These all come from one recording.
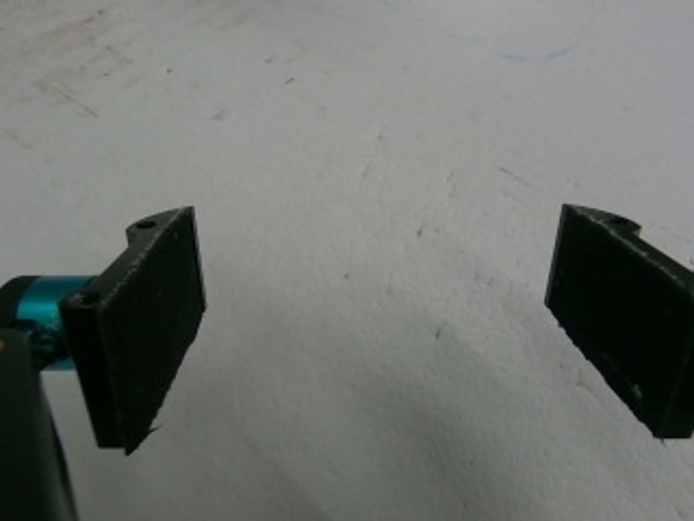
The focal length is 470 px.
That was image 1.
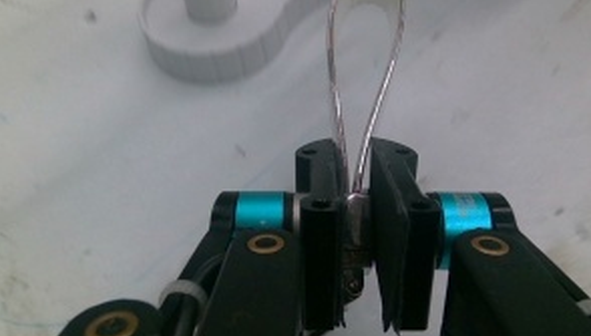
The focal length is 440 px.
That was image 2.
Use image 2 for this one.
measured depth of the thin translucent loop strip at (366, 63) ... 17.4 centimetres
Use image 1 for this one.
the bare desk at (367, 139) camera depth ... 16.3 centimetres
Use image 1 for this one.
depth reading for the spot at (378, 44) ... 19.7 centimetres
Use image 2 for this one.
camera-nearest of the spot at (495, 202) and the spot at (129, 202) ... the spot at (495, 202)
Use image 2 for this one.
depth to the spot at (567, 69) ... 16.7 centimetres
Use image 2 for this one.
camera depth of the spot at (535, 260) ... 6.8 centimetres
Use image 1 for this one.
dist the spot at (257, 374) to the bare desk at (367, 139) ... 9.0 centimetres
